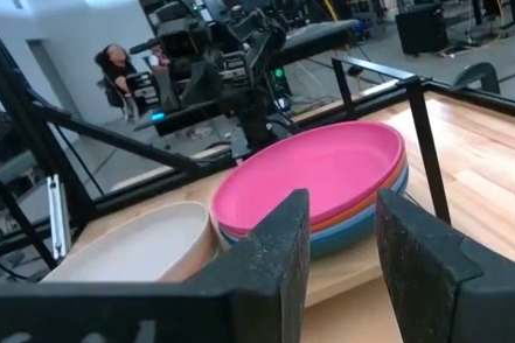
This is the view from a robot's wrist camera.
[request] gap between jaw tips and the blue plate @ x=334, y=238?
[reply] approx 18.0 cm
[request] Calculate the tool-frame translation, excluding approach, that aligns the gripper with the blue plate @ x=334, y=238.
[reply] right by 0.6 cm; down by 11.3 cm
